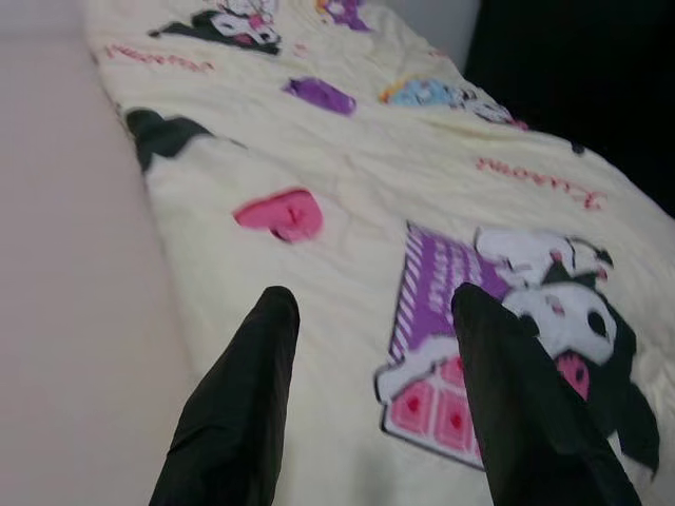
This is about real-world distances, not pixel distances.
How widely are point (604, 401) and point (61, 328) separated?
0.411 meters

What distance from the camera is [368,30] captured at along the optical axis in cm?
80.4

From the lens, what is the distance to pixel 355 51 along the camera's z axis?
0.745 m

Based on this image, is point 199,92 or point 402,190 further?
point 199,92

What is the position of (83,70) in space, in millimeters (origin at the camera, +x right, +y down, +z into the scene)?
(-383, -271, 642)

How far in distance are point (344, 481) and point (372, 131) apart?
0.396 meters

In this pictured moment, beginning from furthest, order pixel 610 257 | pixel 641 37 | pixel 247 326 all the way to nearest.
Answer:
pixel 641 37
pixel 610 257
pixel 247 326

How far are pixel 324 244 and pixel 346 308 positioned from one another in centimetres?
6.1

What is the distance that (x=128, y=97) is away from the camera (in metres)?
0.514

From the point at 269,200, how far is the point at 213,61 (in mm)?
374

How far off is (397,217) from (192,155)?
8.14 inches

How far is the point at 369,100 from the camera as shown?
0.610 meters

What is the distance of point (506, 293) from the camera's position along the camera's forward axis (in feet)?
1.027

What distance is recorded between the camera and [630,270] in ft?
1.238

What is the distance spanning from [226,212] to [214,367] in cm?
29.6

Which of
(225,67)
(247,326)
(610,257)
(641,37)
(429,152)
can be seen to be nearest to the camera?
(247,326)

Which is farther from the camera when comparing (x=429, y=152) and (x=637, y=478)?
(x=429, y=152)

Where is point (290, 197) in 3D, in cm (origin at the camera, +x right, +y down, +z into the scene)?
(-4.3, -4.7, 37.3)

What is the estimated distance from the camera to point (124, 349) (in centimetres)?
32.2

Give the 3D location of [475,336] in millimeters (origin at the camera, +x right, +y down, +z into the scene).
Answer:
(28, 18, 92)

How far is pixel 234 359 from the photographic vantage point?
0.238 feet

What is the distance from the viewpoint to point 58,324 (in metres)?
0.329

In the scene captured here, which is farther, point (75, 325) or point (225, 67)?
point (225, 67)
